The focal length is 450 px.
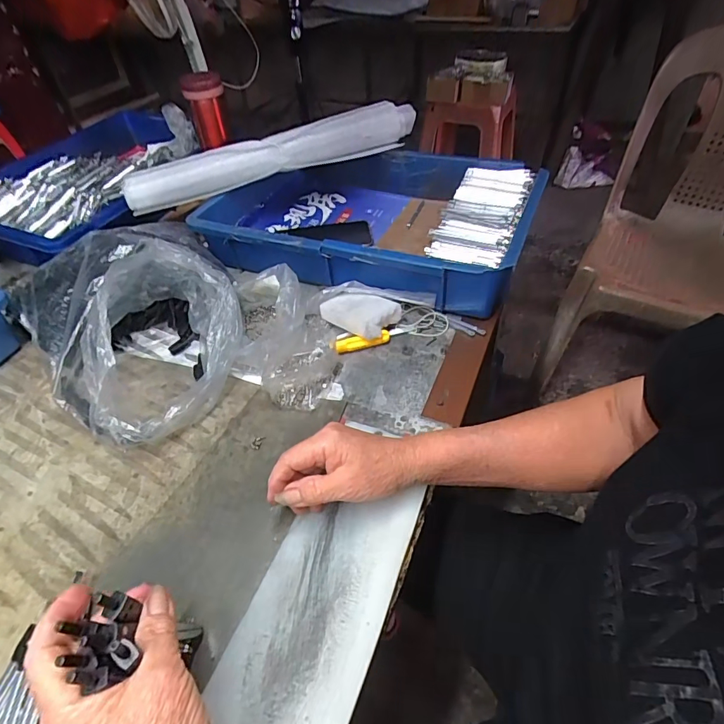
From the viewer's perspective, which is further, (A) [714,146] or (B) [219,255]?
(A) [714,146]

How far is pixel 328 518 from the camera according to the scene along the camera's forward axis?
1.204 feet

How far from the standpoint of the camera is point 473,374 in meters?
0.455

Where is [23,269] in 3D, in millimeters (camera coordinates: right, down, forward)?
(-488, -133, 645)

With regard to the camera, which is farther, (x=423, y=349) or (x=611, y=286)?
(x=611, y=286)

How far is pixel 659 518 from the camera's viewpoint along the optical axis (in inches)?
9.18

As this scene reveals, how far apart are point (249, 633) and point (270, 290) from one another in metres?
0.366

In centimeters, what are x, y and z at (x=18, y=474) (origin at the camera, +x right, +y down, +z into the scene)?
(-32.6, 10.7, 42.5)

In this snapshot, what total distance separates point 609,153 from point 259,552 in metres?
1.775

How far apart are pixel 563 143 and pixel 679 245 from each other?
3.184ft

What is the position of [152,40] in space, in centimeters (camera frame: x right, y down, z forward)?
(-77.0, -117.8, 164.5)

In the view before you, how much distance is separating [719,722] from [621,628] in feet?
0.181

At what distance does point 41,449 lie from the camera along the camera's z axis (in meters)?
0.443

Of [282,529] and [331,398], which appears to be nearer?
[282,529]

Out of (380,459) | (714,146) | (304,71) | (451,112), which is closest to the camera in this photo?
(380,459)

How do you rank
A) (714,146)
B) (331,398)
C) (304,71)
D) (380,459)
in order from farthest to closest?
(304,71) > (714,146) > (331,398) > (380,459)

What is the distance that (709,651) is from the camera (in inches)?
7.23

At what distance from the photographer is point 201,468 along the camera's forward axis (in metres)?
0.419

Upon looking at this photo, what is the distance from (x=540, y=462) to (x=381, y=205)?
495mm

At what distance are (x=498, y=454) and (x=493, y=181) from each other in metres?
0.411

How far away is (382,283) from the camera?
52.6 cm

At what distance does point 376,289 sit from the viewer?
53.4 centimetres

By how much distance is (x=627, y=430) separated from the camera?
1.116 ft
